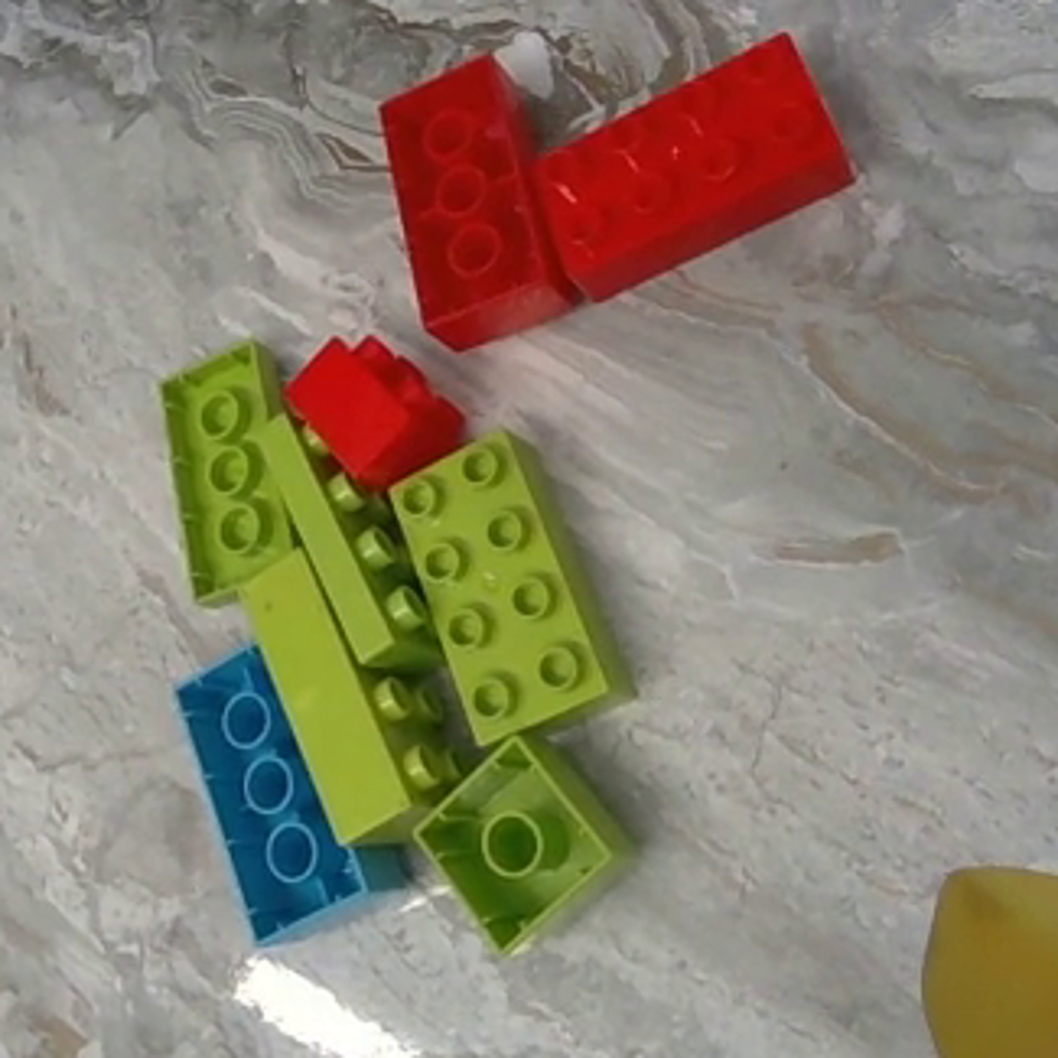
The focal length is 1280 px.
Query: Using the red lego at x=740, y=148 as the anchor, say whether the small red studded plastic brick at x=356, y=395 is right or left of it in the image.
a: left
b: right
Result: a: left
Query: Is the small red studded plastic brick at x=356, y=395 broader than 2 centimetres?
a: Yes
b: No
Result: a: Yes
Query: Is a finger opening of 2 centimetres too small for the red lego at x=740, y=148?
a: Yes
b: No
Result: a: Yes
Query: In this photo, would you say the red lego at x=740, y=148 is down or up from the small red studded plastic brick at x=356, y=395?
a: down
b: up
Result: b: up
